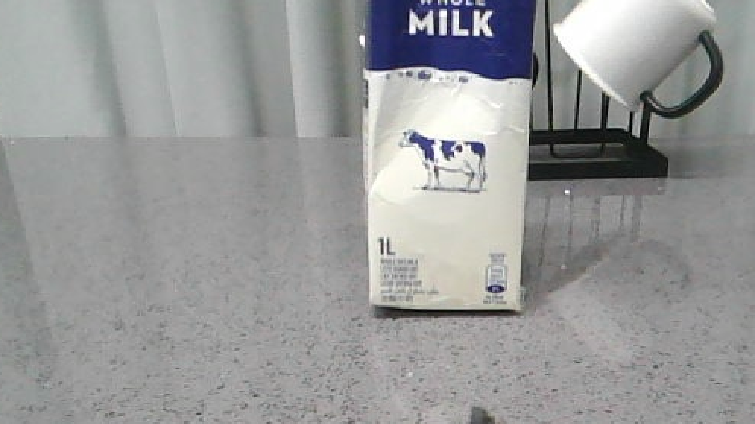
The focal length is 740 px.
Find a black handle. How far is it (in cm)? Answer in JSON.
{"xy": [714, 78], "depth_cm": 54.3}
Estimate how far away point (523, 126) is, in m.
0.33
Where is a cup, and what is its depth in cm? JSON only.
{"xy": [631, 32], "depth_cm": 52.7}
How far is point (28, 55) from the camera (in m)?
0.71
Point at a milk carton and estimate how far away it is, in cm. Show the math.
Position in the image: (448, 37)
Edges: (363, 140), (526, 143)
Apparent span = sqrt((526 - 363)**2 + (143 - 140)**2) = 163 px
True span ~ 7.2 cm
Depth = focal length * true span / apparent span = 740 * 7.2 / 163 = 32.7 cm
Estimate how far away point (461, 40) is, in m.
0.31
